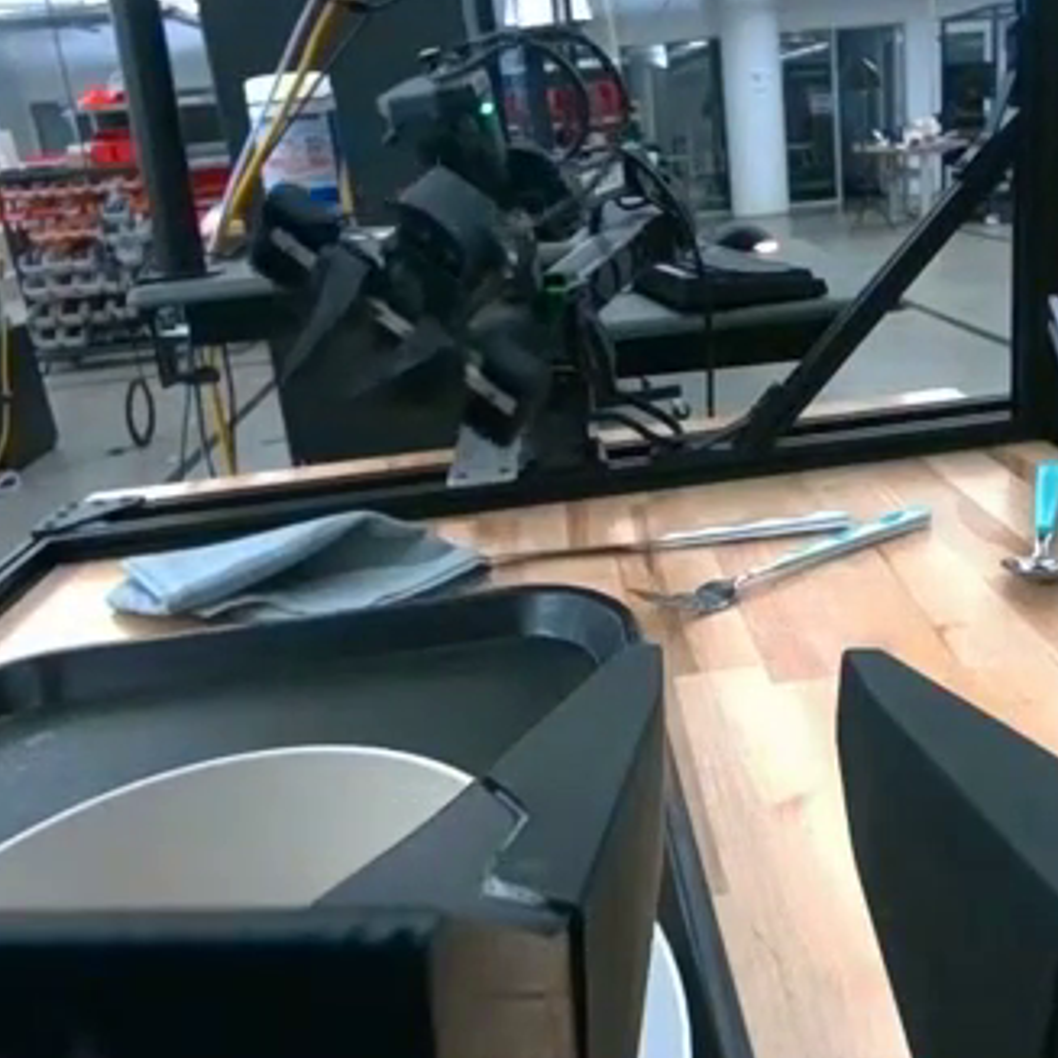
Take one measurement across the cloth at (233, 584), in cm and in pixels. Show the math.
Actual span ~ 19.7 cm
Edge pixels: (115, 608), (445, 542)
Span in the image = sqrt((445 - 115)**2 + (608 - 542)**2) = 337 px
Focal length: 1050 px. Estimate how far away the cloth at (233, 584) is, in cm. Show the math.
Distance = focal length * actual span / span in the image = 1050 * 19.7 / 337 = 61.4 cm
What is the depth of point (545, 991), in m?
0.051
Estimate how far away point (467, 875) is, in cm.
6.2
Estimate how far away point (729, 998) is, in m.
0.311
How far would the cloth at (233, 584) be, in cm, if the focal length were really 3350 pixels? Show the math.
Distance = focal length * actual span / span in the image = 3350 * 19.7 / 337 = 195.8 cm
